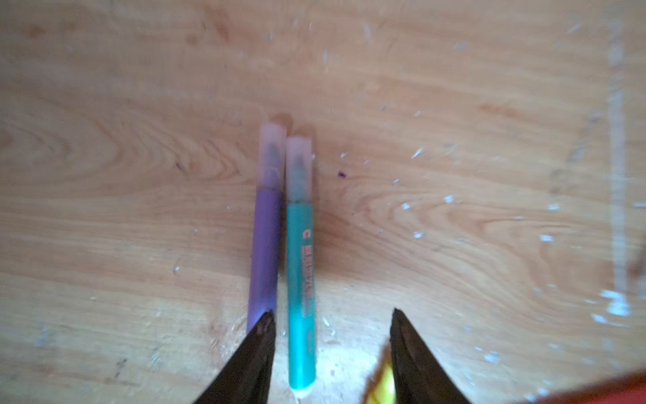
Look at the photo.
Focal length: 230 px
- To line up with the green pen located at (299, 145), should the gripper sidestep left or right?
= left
- Tell me if the gripper is on the right or left side of the purple pen located at (265, 253) as shown in the photo.
= right
- The purple pen located at (265, 253) doesn't move. Which direction in the frame, up or down, does the green pen located at (299, 145) have to travel to reach it?
= down
